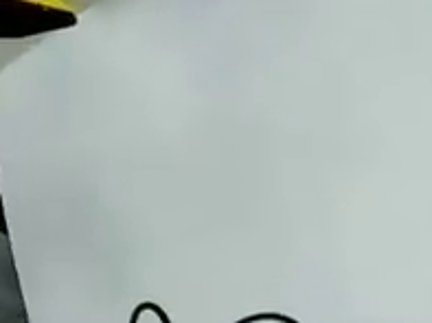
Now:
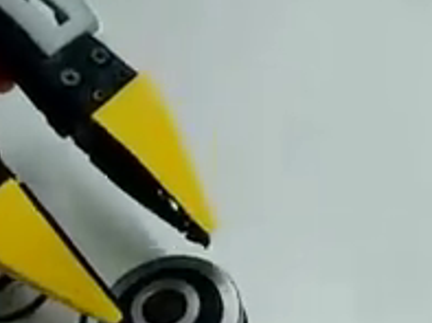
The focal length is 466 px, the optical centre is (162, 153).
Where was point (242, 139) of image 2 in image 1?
out of view
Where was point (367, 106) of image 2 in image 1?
out of view
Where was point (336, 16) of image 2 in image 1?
out of view
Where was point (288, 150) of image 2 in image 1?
out of view
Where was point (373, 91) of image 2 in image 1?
out of view
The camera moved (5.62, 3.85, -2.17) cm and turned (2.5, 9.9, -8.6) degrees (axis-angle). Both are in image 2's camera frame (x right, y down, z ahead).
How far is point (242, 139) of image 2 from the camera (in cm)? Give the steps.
Match in image 1: out of view, so can't triangulate
Depth by eye ≈ 20.6 cm
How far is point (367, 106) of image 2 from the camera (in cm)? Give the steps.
Match in image 1: out of view, so can't triangulate
Depth by eye ≈ 20.2 cm
